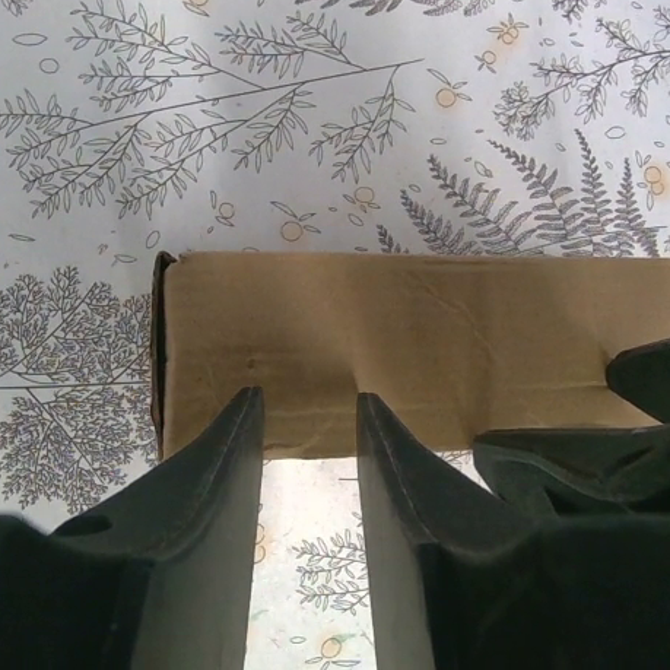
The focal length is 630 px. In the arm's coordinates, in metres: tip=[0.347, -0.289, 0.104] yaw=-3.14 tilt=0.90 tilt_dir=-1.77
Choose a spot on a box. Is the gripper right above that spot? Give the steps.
Box: pixel (480, 337)
Spot straight below the gripper: (307, 401)
Gap right in the image ~ 0.048 m
Gap up in the image ~ 0.016 m
Image right, in the arm's axes = (cos(yaw), sin(yaw)) = (cos(-3.14), sin(-3.14)) = (-1.000, -0.002)
Image up, in the arm's axes = (-sin(yaw), cos(yaw)) = (0.002, -1.000)
Move = gap right * image right + gap up * image up = 0.048 * (-1.000, -0.002) + 0.016 * (0.002, -1.000) = (-0.048, -0.016) m
Target = tip + move = (0.347, -0.289) + (-0.048, -0.016) = (0.299, -0.305) m
Length of the move = sqrt((-0.048)**2 + (-0.016)**2) = 0.051 m
Lined up (within 0.02 m)? 0.051 >= 0.02, so no
